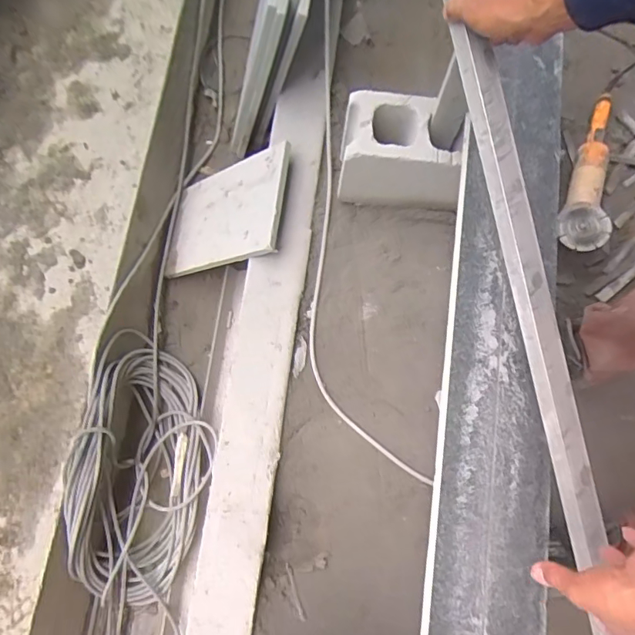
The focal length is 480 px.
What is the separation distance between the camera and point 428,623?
2.228ft

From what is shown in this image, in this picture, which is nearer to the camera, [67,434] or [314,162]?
[67,434]

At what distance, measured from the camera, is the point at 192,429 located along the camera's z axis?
108.9 cm

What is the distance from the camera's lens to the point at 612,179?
1.09m

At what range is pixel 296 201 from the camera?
3.382 feet

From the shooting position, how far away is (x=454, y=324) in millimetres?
790

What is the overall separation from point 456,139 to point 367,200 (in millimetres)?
218

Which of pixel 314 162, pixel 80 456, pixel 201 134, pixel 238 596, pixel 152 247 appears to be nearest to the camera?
pixel 238 596

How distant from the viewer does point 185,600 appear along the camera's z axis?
1.03m

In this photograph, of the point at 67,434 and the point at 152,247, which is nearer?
the point at 67,434

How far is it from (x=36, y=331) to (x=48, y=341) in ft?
0.12

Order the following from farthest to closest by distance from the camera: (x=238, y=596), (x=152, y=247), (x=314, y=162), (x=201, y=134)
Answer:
(x=201, y=134), (x=152, y=247), (x=314, y=162), (x=238, y=596)

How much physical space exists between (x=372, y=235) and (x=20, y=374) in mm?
813

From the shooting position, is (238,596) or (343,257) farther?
(343,257)

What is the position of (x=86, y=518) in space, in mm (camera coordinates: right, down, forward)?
(-491, 427, 1012)

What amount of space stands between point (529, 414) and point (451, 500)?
0.605 ft

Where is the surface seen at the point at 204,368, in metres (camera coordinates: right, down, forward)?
(-0.284, 0.129, 1.196)

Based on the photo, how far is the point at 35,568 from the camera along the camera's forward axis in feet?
3.01

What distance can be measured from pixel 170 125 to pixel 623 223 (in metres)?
1.12

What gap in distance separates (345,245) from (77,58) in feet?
2.67

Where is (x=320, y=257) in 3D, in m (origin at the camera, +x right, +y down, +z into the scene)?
(0.008, -0.131, 1.031)

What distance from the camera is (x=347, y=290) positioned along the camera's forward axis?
1022 mm

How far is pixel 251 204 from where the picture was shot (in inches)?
40.35
